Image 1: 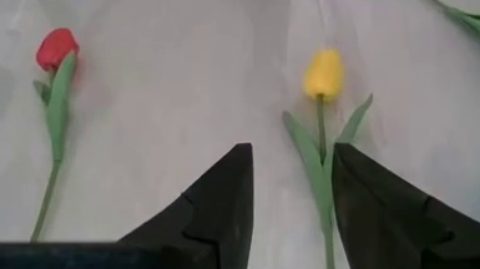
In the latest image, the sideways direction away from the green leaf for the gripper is left.
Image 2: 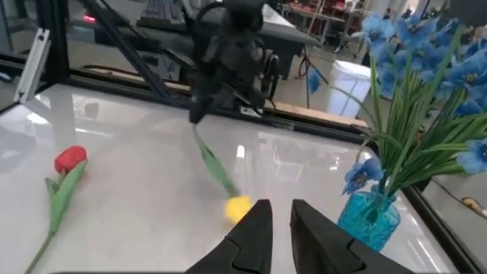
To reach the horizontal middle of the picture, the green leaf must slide right.
